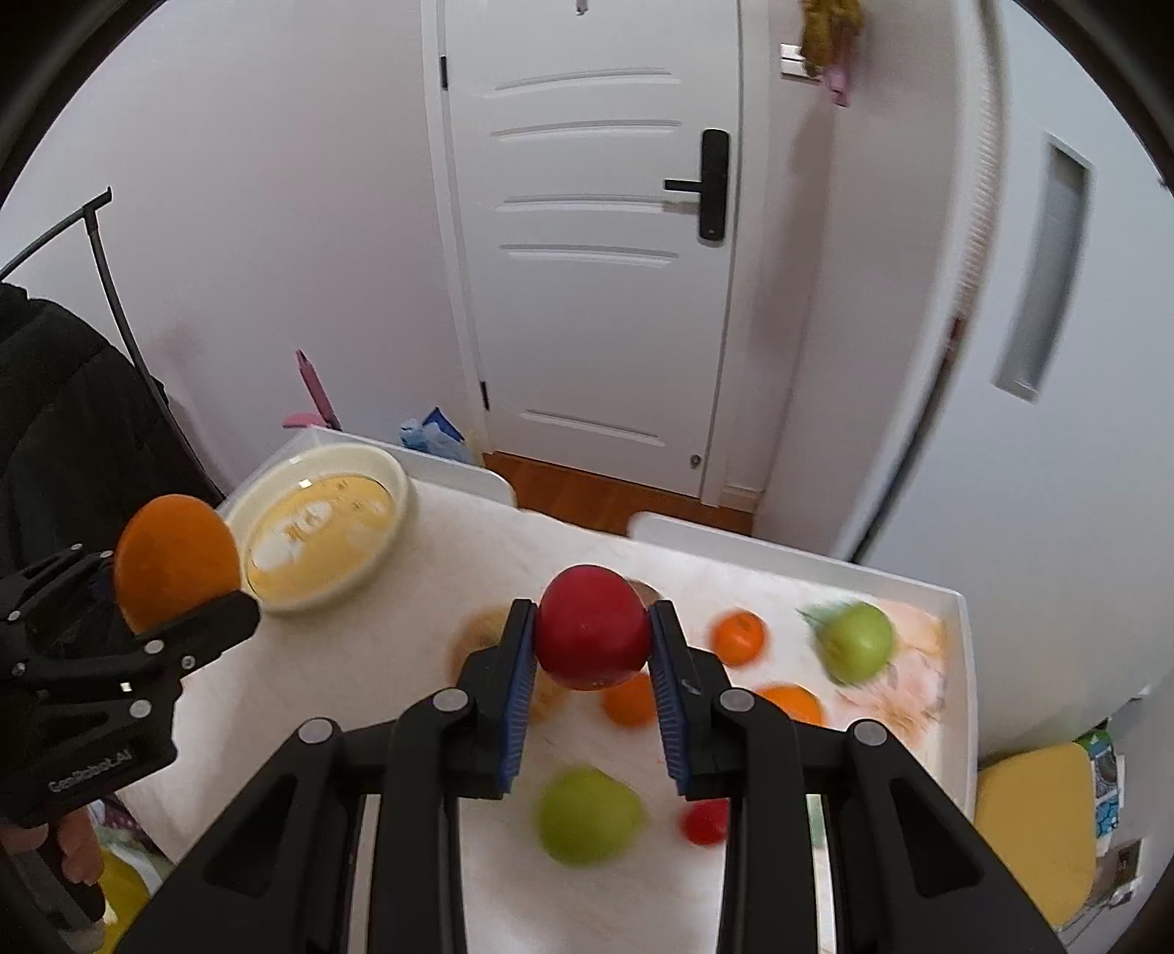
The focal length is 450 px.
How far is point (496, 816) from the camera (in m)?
0.20
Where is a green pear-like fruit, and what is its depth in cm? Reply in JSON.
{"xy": [588, 816], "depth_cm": 17.0}
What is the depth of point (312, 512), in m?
0.38
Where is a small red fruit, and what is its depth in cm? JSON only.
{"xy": [593, 634], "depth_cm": 10.6}
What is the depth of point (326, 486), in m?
0.40
